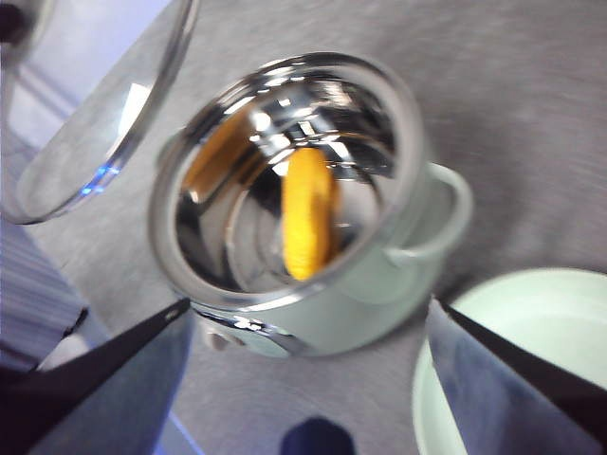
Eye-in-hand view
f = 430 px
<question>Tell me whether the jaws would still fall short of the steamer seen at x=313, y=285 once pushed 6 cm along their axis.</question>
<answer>yes</answer>
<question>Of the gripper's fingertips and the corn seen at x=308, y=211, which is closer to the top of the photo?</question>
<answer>the corn seen at x=308, y=211</answer>
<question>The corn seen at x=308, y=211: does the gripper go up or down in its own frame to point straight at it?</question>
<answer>down</answer>
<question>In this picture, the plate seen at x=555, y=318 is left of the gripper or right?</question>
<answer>right</answer>
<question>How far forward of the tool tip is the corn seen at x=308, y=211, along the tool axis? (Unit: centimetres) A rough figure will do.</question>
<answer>23</answer>
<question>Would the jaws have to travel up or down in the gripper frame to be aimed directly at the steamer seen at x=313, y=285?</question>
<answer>down</answer>
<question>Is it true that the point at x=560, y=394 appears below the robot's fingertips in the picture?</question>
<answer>yes</answer>
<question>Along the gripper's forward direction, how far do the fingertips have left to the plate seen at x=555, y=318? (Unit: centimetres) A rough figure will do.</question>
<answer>16</answer>
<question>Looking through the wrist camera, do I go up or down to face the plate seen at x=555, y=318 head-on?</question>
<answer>down</answer>
